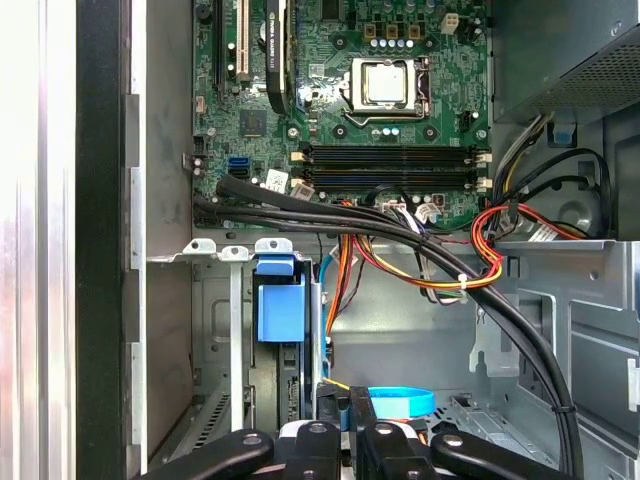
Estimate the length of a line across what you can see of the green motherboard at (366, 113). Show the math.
Real size ≈ 24.4 cm
Opposite edges: (194, 113), (488, 113)
Size in pixels = 488 − 194 = 294 px
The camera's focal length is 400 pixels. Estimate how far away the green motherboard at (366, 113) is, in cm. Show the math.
Distance = focal length × real size ÷ size in pixels = 400 × 24.4 ÷ 294 = 33.2 cm
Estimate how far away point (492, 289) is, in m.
0.246
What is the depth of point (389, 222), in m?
0.268
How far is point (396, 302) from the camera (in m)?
0.343
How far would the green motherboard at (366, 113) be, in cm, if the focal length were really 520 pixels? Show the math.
Distance = focal length × real size ÷ size in pixels = 520 × 24.4 ÷ 294 = 43.2 cm
